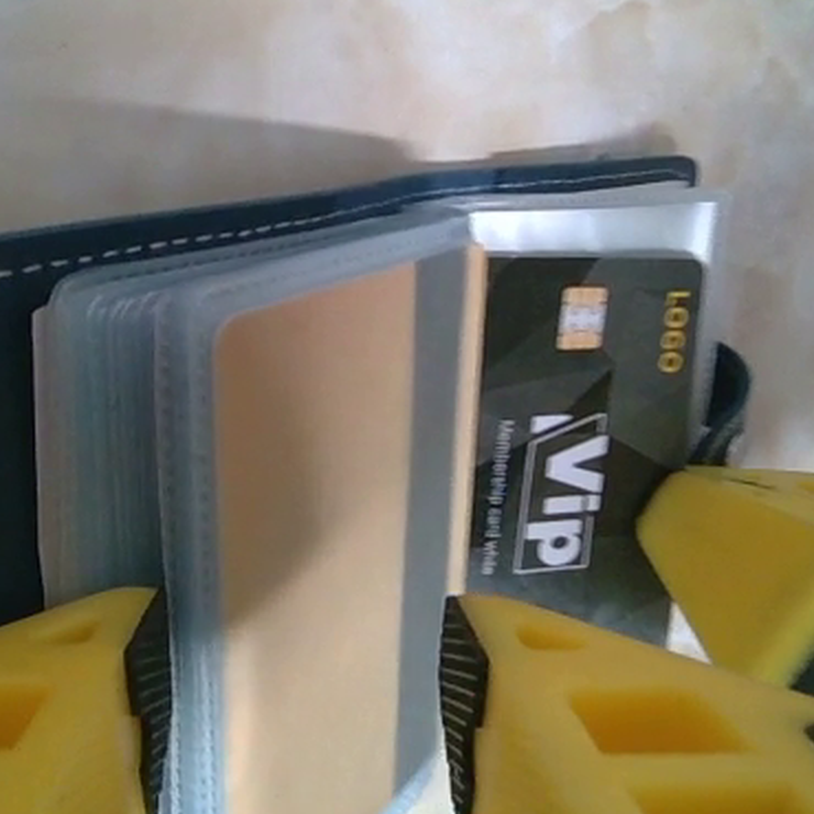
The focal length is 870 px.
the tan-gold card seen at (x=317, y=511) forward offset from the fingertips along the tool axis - 0.5 inches
